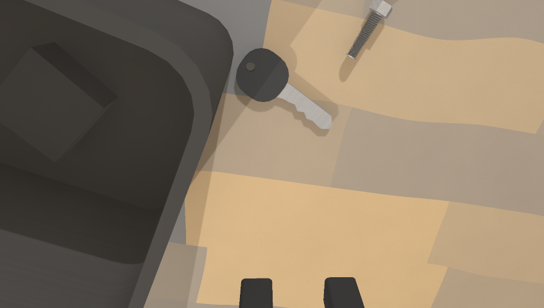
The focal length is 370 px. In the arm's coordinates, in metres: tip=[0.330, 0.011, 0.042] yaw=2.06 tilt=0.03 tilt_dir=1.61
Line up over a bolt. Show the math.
Bolt: at (370, 25)
Spot straight below the gripper: (282, 188)
Error right in the image ≈ 0.034 m
Error up in the image ≈ 0.077 m
Image right, in the arm's axes = (cos(yaw), sin(yaw)) = (cos(2.06), sin(2.06)) = (-0.470, 0.883)
Image up, in the arm's axes = (-sin(yaw), cos(yaw)) = (-0.883, -0.470)
Move = error right × image right + error up × image up = 0.034 × (-0.470, 0.883) + 0.077 × (-0.883, -0.470) = (-0.084, -0.006) m
New position = tip + move = (0.330, 0.011) + (-0.084, -0.006) = (0.246, 0.005) m
Length of the move = √((-0.084)² + (-0.006)²) = 0.084 m
Already lined up (within 0.02 m)? 0.084 ≥ 0.02, so no
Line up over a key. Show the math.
Key: at (276, 85)
Spot straight below the gripper: (282, 188)
Error right in the image ≈ -0.004 m
Error up in the image ≈ 0.052 m
Image right, in the arm's axes = (cos(yaw), sin(yaw)) = (cos(2.06), sin(2.06)) = (-0.470, 0.883)
Image up, in the arm's axes = (-sin(yaw), cos(yaw)) = (-0.883, -0.470)
Move = error right × image right + error up × image up = -0.004 × (-0.470, 0.883) + 0.052 × (-0.883, -0.470) = (-0.044, -0.028) m
New position = tip + move = (0.330, 0.011) + (-0.044, -0.028) = (0.286, -0.017) m
Length of the move = √((-0.044)² + (-0.028)²) = 0.052 m
Already lined up (within 0.02 m)? 0.052 ≥ 0.02, so no
